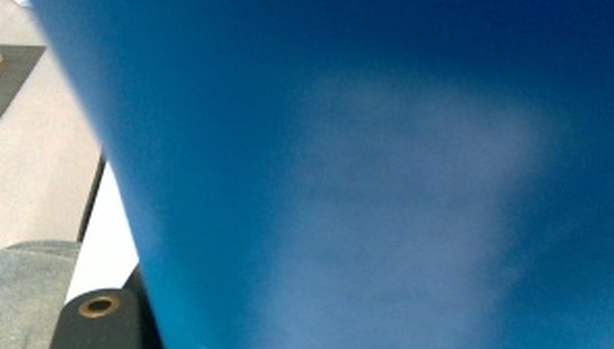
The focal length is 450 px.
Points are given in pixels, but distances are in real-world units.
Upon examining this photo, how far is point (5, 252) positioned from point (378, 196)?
39.1cm

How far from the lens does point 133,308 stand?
0.246ft

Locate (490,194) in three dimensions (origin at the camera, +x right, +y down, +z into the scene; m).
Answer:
(0.017, 0.002, 0.044)

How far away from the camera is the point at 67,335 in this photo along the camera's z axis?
68 millimetres

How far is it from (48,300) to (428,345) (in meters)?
0.33

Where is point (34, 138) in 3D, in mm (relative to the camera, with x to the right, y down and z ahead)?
(-718, -96, 1149)

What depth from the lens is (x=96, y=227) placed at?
232 millimetres

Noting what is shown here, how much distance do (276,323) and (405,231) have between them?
0.02m

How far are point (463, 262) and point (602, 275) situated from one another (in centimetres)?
1.5

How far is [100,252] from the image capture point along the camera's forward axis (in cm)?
22.1

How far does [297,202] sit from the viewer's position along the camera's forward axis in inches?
1.79

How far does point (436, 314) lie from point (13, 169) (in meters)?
1.26

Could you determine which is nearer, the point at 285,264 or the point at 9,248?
the point at 285,264

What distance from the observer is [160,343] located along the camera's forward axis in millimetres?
76

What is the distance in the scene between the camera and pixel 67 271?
330 mm

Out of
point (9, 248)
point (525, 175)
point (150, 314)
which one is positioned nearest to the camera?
point (525, 175)

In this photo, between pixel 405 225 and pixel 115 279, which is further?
pixel 115 279

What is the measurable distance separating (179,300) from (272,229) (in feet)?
0.07

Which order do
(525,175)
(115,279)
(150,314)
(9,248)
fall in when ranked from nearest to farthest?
(525,175) → (150,314) → (115,279) → (9,248)

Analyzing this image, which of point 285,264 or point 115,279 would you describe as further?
point 115,279

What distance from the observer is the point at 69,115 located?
122.2 centimetres

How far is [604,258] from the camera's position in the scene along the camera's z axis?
1.90 inches

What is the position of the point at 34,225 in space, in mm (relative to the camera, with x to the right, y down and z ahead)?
(-610, 113, 965)
